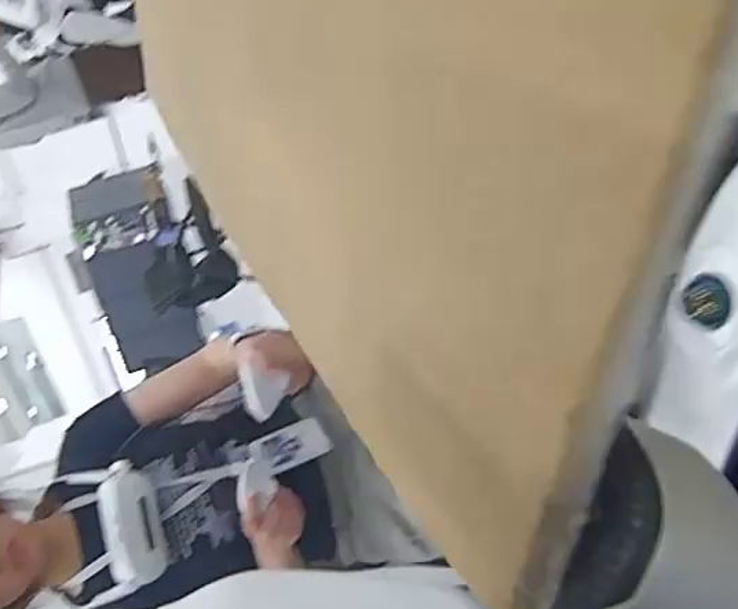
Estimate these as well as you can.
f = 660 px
Operator: How far does pixel x=689, y=503 lie from the point of view of this shot?
A: 0.042 m
B: 0.086 m
Robot: B
Operator: Of pixel x=377, y=589 and pixel x=318, y=498, is the latter farther from the camera?
A: No
B: Yes
Robot: B
Operator: i need the depth for pixel x=32, y=387
A: 2.679 m
B: 1.240 m
C: 0.574 m
D: 5.786 m
Robot: D
Operator: How far does pixel x=354, y=440 lie from the point of view of this shot?
A: 0.945 m
B: 1.689 m
Robot: A
Operator: What's the depth of pixel x=76, y=495 in this frame?
A: 0.902 m
B: 0.492 m
C: 3.040 m
D: 1.656 m
Robot: A
Operator: What's the depth to pixel x=81, y=462?
A: 1.537 m
B: 0.932 m
C: 0.566 m
D: 0.343 m
Robot: B
